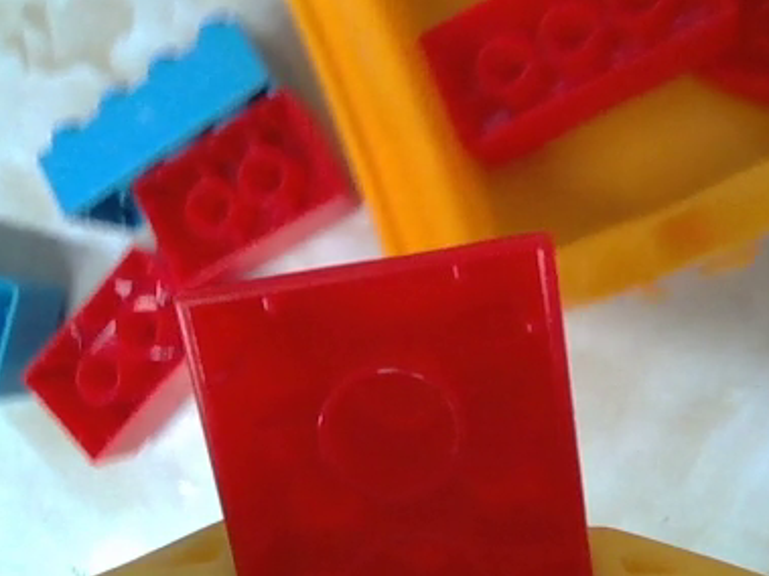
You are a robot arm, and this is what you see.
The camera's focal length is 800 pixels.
**Would the blue brick at x=92, y=159 need a longer hook than the small red plastic lego brick at x=384, y=398 to pull it in to the camera? Answer in JSON.**
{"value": "yes"}

**Viewed upside down, would the blue brick at x=92, y=159 look higher in the photo than the small red plastic lego brick at x=384, y=398? Answer in JSON.**
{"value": "no"}

**Of the two sideways gaps around the blue brick at x=92, y=159, is the gap to the left border the larger one? Answer in JSON.**
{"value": "no"}

